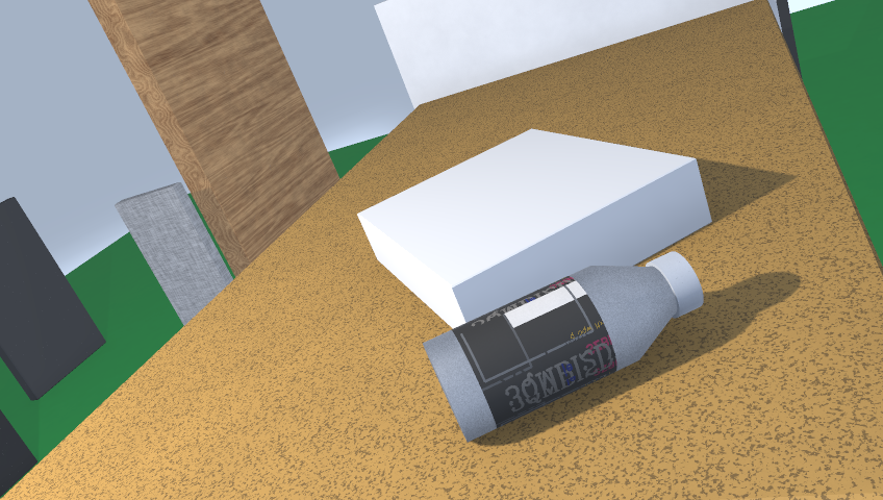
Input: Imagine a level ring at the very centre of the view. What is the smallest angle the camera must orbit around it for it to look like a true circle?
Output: Around 69°
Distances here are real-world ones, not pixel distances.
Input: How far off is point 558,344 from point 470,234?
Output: Around 14.9 centimetres
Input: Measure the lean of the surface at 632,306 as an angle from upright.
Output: Around 25°
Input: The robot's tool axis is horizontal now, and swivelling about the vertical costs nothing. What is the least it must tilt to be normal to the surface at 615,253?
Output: Around 0°
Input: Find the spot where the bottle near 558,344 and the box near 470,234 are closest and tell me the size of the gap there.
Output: Around 4.0 centimetres
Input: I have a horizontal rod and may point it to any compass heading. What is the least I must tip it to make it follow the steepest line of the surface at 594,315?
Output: Around 52°
